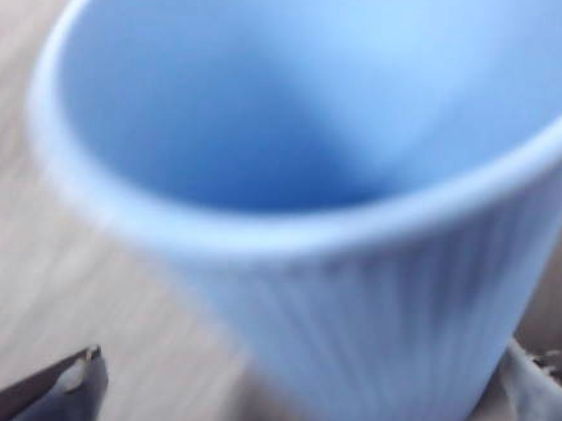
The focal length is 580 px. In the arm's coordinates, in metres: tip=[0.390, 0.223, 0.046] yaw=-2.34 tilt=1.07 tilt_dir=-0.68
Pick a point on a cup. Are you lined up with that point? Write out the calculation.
Cup: at (375, 238)
Where the gripper would land if lowered straight down: (324, 409)
Offset right in the picture ≈ 0.019 m
Offset up in the picture ≈ -0.029 m (measured parallel to the ground, though from here the point appears above the landing spot)
Picture right, in the arm's axes = (cos(yaw), sin(yaw)) = (cos(-2.34), sin(-2.34)) = (-0.696, -0.718)
Picture up, in the arm's axes = (-sin(yaw), cos(yaw)) = (0.718, -0.696)
Move = offset right * picture right + offset up * picture up = 0.019 * (-0.696, -0.718) + (-0.029) * (0.718, -0.696) = (-0.034, 0.007) m
Goal = tip + move = (0.390, 0.223) + (-0.034, 0.007) = (0.356, 0.230) m
Distance to move = sqrt((-0.034)^2 + 0.007^2) = 0.035 m
Lined up (within 0.02 m)? 0.035 >= 0.02, so no
